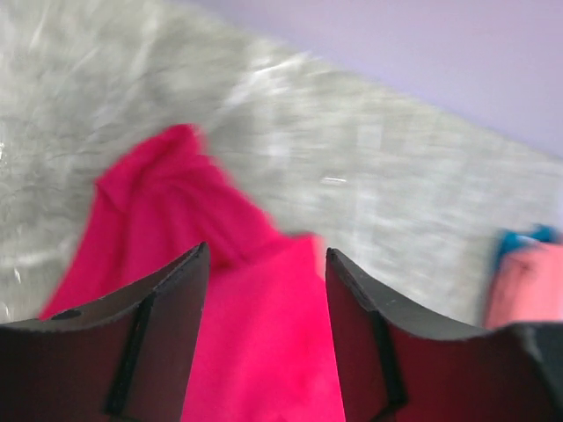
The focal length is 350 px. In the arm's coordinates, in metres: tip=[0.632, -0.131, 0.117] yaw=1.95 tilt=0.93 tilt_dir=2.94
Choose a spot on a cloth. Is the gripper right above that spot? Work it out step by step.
Cloth: pixel (265, 365)
Spot straight below the gripper: (190, 223)
Gap right in the picture ≈ 0.052 m
Gap up in the picture ≈ -0.112 m
Picture right, in the arm's axes = (cos(yaw), sin(yaw)) = (cos(1.95), sin(1.95)) = (-0.370, 0.929)
Picture up, in the arm's axes = (-sin(yaw), cos(yaw)) = (-0.929, -0.370)
Move = gap right × picture right + gap up × picture up = 0.052 × (-0.370, 0.929) + (-0.112) × (-0.929, -0.370) = (0.085, 0.090) m
Goal = tip + move = (0.632, -0.131) + (0.085, 0.090) = (0.717, -0.041) m
Length of the move = √(0.085² + 0.090²) = 0.124 m
Lined up (within 0.02 m)? 0.124 ≥ 0.02, so no
